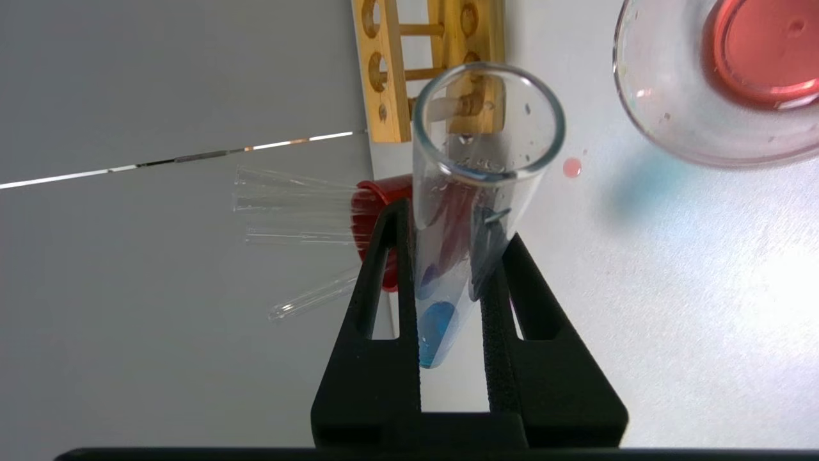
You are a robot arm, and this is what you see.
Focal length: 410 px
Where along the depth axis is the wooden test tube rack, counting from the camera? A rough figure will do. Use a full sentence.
Measured from the camera, the wooden test tube rack is 281 millimeters away.
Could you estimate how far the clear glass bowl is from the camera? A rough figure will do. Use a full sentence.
Looking through the camera, the clear glass bowl is about 192 millimeters away.
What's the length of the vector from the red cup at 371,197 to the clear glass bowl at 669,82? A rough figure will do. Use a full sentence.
The actual distance between the red cup at 371,197 and the clear glass bowl at 669,82 is close to 192 millimeters.
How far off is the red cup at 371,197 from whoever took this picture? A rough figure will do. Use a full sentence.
The distance from the camera to the red cup at 371,197 is 305 millimeters.
